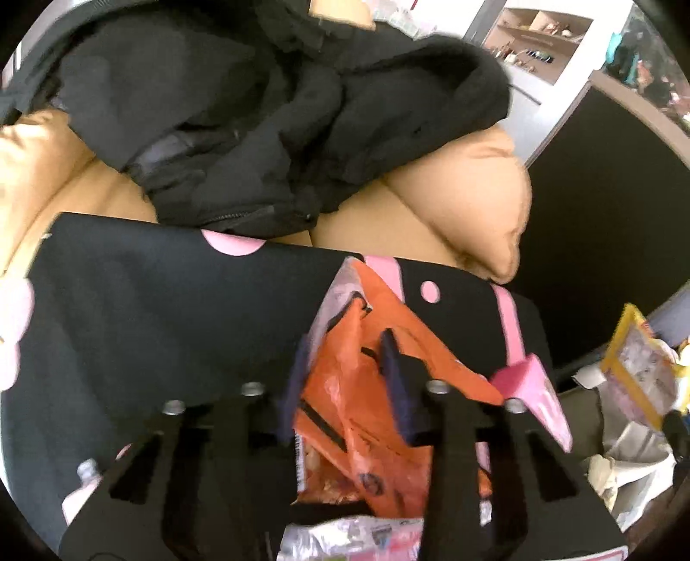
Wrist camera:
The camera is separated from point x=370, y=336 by 10.9 centimeters.
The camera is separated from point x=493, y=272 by 26.5 centimeters.
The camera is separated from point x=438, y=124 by 19.9 centimeters.
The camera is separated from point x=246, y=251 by 16.1 centimeters.
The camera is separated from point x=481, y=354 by 20.7 centimeters.
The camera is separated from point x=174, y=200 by 17.6 centimeters.
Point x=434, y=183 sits 25.4 centimeters from the camera.
